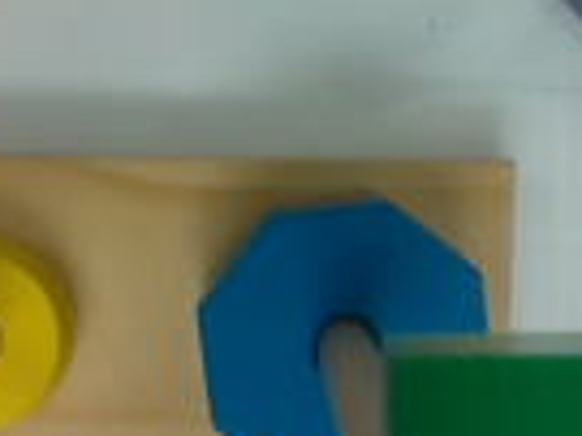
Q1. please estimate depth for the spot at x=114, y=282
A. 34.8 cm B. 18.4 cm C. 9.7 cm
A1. A

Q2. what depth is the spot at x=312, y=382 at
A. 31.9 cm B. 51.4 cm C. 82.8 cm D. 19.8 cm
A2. A

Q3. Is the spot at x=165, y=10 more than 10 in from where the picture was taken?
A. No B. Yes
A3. B

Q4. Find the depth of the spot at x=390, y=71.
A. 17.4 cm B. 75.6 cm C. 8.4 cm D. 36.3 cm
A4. D

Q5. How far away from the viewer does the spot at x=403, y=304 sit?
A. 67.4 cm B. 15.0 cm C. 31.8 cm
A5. C

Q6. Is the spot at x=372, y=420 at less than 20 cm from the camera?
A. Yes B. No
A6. B

